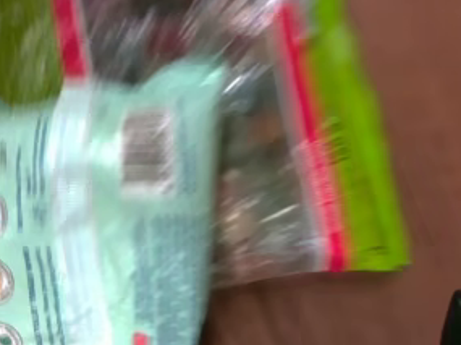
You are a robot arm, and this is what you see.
Input: What does the barcode at (148,133) measure across in cm? Format: JSON
Output: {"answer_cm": 1.4}
Input: wondering how long the barcode at (148,133) is
Give it in cm. Format: JSON
Output: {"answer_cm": 2.4}
Input: camera to the barcode at (148,133) distance pls
Give it in cm. Format: JSON
Output: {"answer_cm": 15.2}
